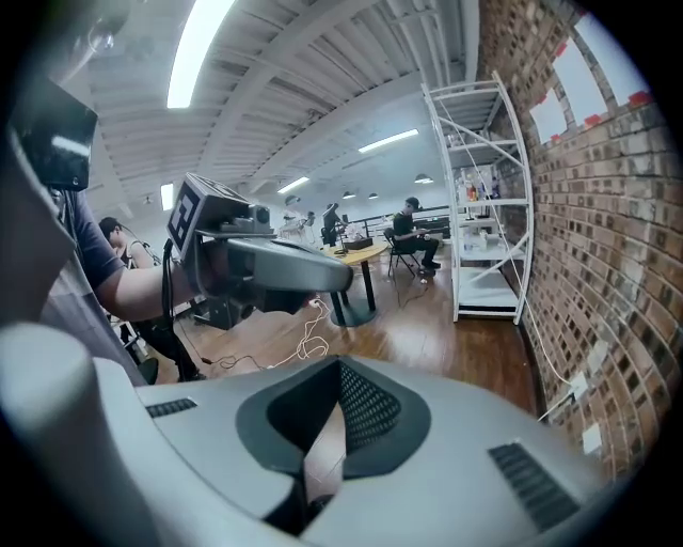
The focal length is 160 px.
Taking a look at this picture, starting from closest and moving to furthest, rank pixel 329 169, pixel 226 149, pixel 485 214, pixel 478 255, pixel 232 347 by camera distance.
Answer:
pixel 478 255
pixel 232 347
pixel 485 214
pixel 226 149
pixel 329 169

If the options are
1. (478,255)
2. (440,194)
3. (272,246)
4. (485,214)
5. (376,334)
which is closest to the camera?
(272,246)

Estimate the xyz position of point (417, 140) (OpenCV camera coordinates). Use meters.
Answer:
(1.862, -3.127, 3.033)

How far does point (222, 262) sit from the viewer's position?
118 mm

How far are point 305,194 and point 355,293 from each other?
4.00 m

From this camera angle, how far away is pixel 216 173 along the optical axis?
2.77 metres

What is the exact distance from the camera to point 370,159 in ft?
13.01

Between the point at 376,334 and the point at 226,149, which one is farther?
the point at 226,149

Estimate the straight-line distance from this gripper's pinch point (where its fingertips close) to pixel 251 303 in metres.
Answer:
0.10

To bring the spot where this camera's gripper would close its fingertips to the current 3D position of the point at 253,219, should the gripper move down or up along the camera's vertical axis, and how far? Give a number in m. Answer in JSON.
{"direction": "up", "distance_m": 0.105}

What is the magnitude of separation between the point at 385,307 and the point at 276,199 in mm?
4427

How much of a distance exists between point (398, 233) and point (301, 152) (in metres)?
2.48

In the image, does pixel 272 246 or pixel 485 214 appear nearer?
pixel 272 246

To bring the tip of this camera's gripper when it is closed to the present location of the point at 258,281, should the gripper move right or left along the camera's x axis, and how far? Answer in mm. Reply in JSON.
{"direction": "left", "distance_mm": 55}

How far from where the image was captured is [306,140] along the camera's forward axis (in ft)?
8.31

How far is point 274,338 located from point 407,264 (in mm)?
2121

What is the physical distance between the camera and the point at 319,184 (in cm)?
479.6

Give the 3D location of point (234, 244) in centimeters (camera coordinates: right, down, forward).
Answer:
(-8.1, -2.1, 11.1)

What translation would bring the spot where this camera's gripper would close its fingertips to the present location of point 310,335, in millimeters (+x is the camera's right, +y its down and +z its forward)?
(-304, 619, 1481)

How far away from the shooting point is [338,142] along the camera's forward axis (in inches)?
117.67

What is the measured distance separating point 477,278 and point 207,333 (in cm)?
340.8

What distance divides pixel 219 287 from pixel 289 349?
1.56m

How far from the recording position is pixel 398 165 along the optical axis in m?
3.81

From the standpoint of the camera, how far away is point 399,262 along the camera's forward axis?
2985mm

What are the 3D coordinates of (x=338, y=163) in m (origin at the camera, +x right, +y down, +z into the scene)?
(-0.037, -3.004, 4.063)

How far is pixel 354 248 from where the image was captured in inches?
60.66

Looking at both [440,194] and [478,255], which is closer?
[478,255]
